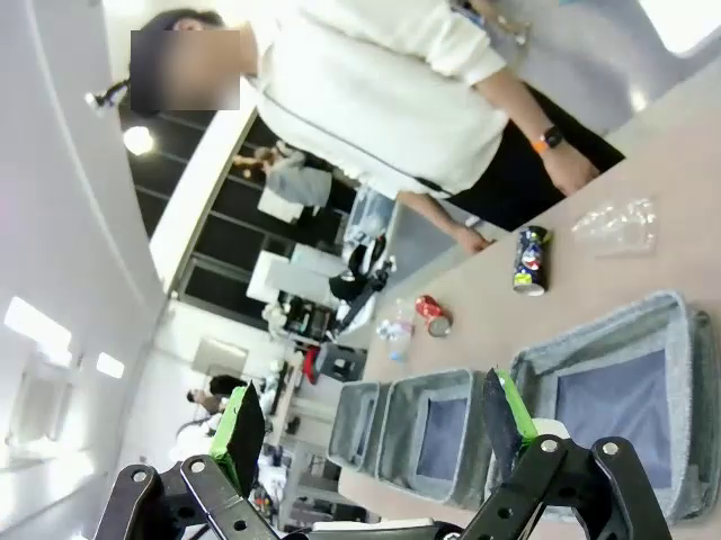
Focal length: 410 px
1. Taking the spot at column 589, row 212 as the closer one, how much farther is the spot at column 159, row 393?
Around 173.5 inches deeper.
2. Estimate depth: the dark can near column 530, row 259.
Maybe 24.3 inches.
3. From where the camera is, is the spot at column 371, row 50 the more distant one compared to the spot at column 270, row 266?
No
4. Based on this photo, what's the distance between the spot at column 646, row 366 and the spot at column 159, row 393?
My estimate is 222.4 inches.
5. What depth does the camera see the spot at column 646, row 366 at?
The spot at column 646, row 366 sits about 14.9 inches away.
